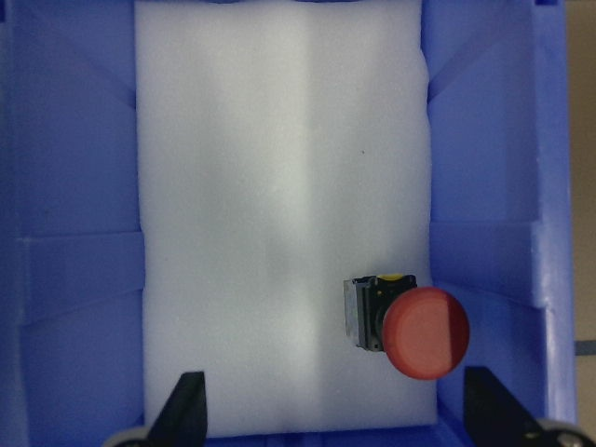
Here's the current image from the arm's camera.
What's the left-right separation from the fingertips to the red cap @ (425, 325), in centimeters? Right 4.1 centimeters
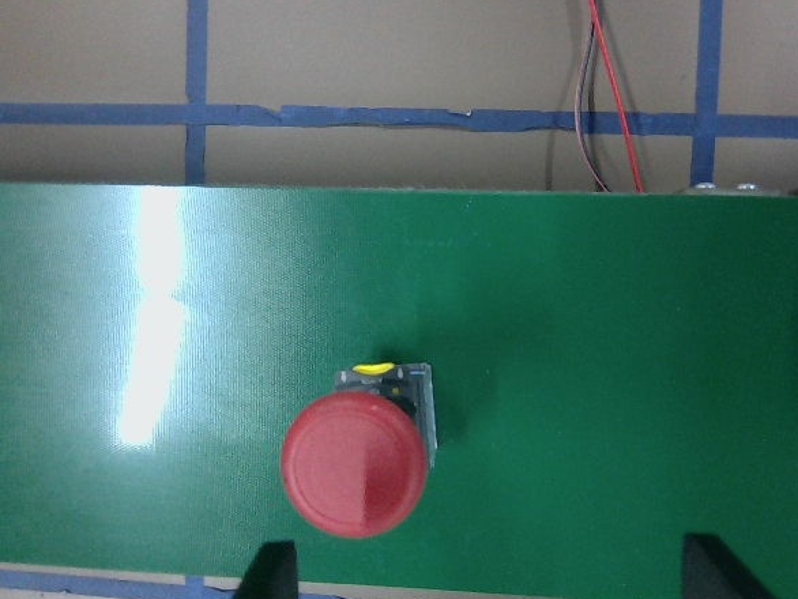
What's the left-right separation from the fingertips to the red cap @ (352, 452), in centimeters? Left 3.5 centimeters
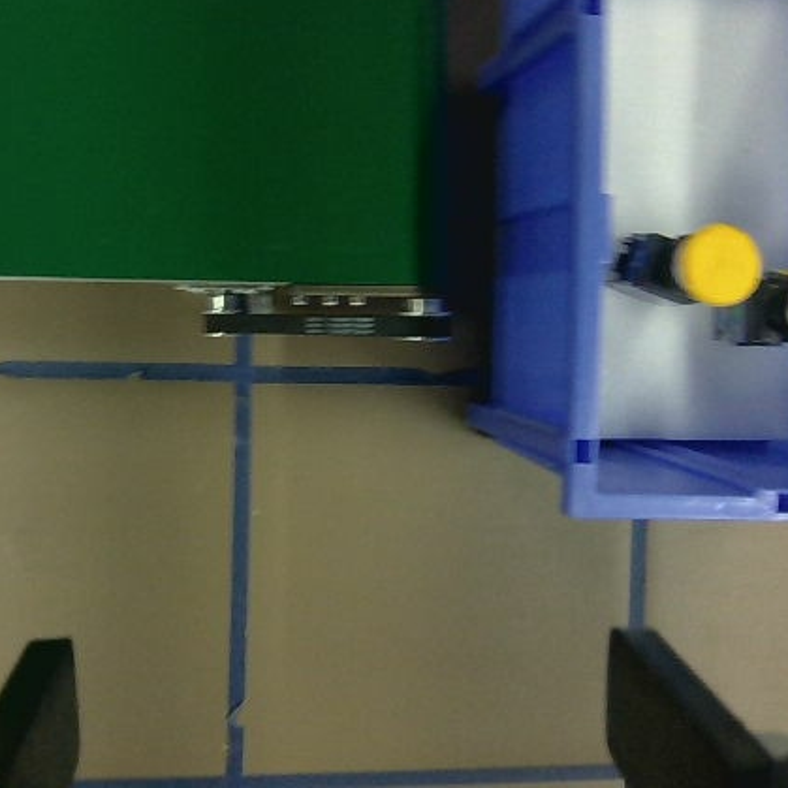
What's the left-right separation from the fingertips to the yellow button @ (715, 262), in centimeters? Right 19.7 centimeters
